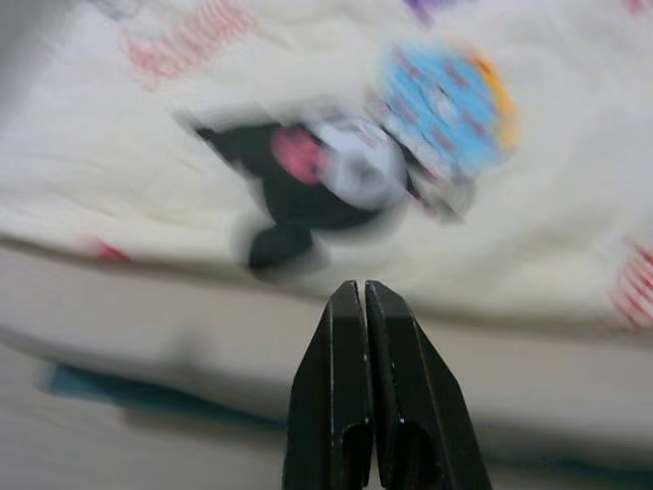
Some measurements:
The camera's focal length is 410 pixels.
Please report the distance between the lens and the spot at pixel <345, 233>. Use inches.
14 in
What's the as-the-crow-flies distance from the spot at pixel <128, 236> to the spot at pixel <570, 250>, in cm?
38 cm
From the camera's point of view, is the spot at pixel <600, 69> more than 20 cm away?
yes
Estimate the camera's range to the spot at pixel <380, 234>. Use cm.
35 cm
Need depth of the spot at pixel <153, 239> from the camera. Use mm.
368 mm
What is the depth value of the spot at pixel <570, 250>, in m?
0.33 m
